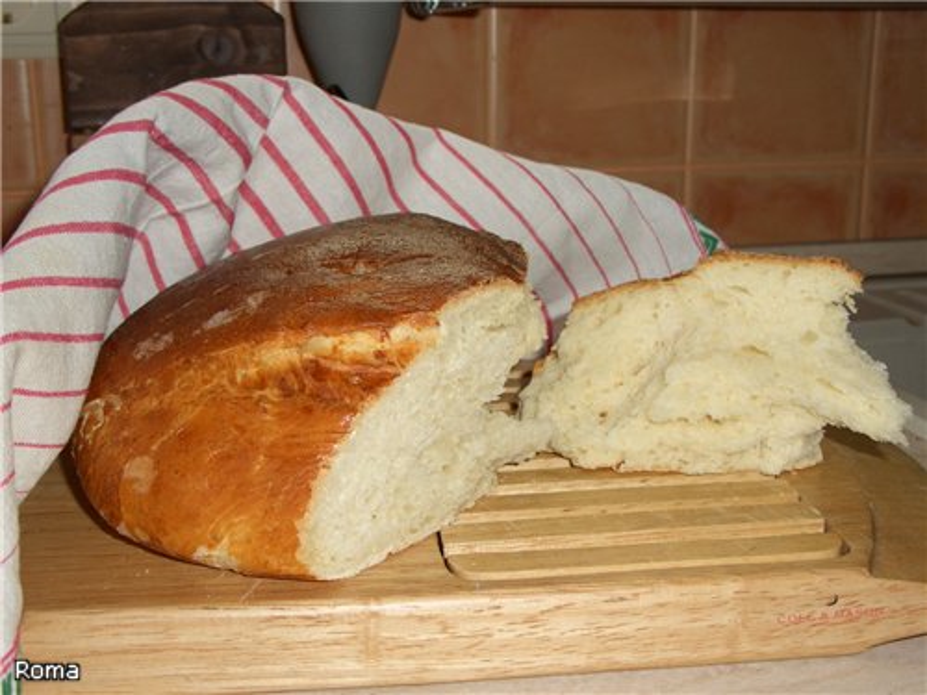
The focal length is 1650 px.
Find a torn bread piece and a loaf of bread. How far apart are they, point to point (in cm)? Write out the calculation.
Torn bread piece: at (716, 371), depth ≈ 82.6 cm
Loaf of bread: at (314, 397), depth ≈ 72.7 cm
Difference in the image plane ≈ 19.3 cm
Depth difference = 82.6 - 72.7 = 9.9 cm
Total distance = sqrt(difference in the image plane^2 + depth difference^2) = sqrt(19.3^2 + 9.9^2) = 21.7 cm
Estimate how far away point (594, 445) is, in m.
0.819
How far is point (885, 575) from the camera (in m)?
0.723
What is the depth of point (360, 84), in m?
1.118
